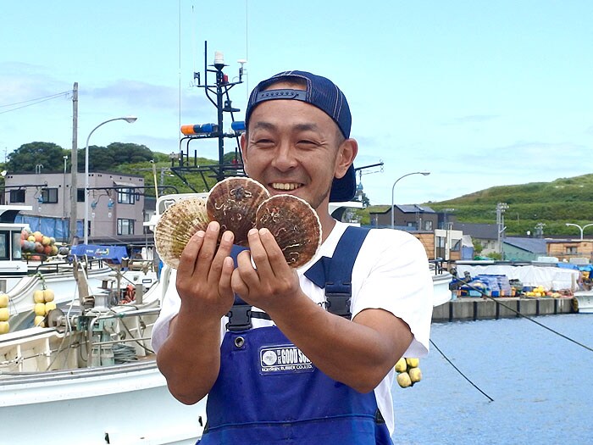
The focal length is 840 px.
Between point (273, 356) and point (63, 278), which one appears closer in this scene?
point (273, 356)

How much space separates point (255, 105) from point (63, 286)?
2386 centimetres

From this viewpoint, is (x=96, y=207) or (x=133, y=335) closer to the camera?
(x=133, y=335)

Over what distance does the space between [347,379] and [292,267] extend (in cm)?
39

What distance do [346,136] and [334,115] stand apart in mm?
145

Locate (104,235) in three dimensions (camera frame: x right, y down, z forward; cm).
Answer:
(-1483, 98, 6531)

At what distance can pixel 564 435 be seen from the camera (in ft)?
77.7

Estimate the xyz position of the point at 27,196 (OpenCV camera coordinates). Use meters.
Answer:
(-21.49, -2.10, 67.50)

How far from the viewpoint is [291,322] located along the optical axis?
226 cm

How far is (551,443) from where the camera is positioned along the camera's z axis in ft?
73.7

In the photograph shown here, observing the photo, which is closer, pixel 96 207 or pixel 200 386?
pixel 200 386

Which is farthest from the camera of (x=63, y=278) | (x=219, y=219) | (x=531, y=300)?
(x=531, y=300)

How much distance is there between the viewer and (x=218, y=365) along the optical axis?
260 cm

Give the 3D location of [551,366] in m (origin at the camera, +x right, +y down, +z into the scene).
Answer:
(10.85, 6.12, 35.88)

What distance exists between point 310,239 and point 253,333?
51cm

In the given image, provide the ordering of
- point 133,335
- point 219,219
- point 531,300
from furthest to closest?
point 531,300
point 133,335
point 219,219

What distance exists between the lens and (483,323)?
52531mm

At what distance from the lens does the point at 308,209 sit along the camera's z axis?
233 cm

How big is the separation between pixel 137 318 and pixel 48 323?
1894 mm

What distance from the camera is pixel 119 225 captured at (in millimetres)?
66750

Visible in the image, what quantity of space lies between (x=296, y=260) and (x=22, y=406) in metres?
9.00

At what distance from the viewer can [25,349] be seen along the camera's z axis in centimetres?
1239

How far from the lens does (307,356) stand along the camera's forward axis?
2.41 metres
